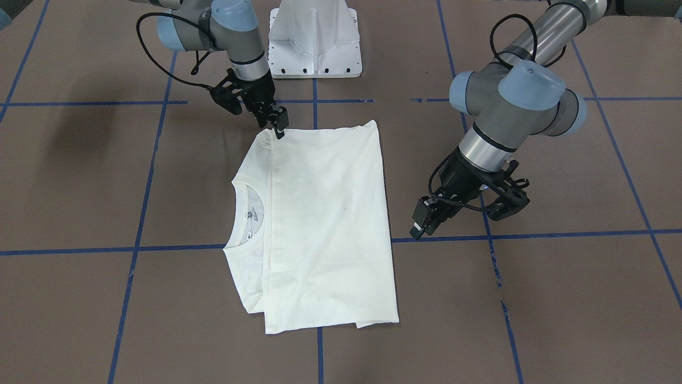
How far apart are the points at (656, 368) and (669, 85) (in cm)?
81.9
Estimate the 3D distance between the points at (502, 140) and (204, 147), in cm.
70.2
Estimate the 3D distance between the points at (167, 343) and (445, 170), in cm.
63.0
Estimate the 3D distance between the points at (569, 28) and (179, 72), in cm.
93.6
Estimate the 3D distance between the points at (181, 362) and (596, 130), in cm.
116.3
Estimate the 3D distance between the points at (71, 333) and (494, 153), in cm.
85.8
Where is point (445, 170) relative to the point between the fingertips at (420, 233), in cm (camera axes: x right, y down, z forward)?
2.1, -11.2, -9.6
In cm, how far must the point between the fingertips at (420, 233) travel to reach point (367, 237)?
17.3
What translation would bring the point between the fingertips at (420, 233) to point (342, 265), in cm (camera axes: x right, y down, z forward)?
-14.6, 8.2, 11.2
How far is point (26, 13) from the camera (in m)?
1.071
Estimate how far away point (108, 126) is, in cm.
93.4
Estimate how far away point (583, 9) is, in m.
0.699
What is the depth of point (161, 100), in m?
0.975
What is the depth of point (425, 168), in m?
0.930
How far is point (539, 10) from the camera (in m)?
1.194
